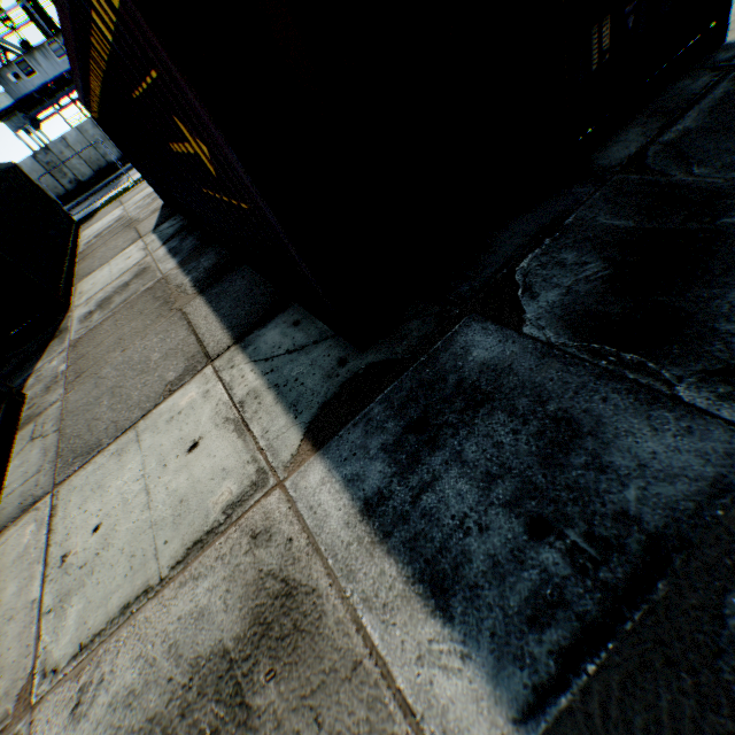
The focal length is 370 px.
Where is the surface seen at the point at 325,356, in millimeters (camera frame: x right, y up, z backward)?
(-389, 101, -3414)

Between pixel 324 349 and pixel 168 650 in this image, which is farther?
pixel 324 349

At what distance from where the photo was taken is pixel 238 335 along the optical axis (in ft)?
14.2

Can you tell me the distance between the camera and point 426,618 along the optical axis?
1794mm

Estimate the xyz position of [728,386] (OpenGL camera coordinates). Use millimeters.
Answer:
(1858, -97, -1891)

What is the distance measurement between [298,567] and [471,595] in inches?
40.7

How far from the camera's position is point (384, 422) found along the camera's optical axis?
2656mm

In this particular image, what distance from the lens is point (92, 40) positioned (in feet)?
10.6

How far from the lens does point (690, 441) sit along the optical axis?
1807 mm

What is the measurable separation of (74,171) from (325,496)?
3694 cm

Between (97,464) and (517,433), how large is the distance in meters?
4.13

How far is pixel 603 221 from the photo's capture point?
303cm

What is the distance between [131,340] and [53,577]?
11.5 ft

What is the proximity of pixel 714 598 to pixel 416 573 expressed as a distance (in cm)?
123

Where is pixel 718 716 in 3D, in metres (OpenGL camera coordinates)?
(1.21, -1.20, -1.27)

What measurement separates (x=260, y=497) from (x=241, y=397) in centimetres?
116

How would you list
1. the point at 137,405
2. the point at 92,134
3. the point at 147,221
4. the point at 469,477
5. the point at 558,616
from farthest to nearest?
the point at 92,134, the point at 147,221, the point at 137,405, the point at 469,477, the point at 558,616

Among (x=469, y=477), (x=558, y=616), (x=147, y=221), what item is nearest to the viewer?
(x=558, y=616)

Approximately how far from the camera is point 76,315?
779 centimetres

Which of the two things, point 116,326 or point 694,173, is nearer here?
point 694,173

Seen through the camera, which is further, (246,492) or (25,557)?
(25,557)

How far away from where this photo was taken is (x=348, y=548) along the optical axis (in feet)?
7.14

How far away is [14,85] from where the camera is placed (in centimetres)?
2669
